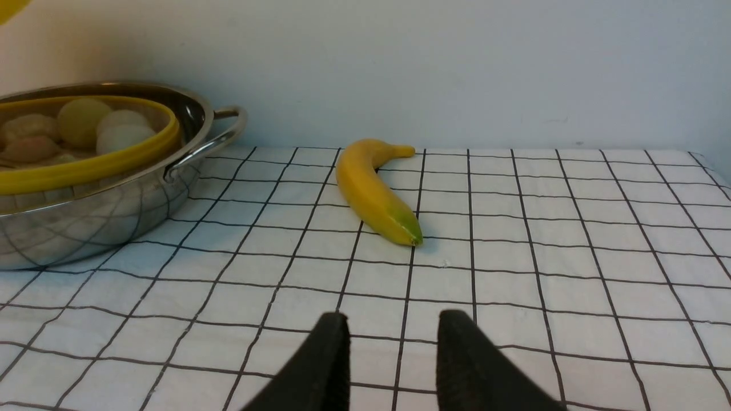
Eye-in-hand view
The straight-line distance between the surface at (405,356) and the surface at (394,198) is 15.4 centimetres.
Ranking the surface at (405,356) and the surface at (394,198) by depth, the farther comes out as the surface at (394,198).
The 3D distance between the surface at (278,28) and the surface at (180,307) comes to 30.8 centimetres.
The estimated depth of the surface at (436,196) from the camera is 50.8 centimetres.
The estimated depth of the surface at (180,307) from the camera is 37.6 centimetres.
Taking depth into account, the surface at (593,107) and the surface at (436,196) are 20.9 centimetres apart.
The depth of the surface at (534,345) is 33.9 centimetres.
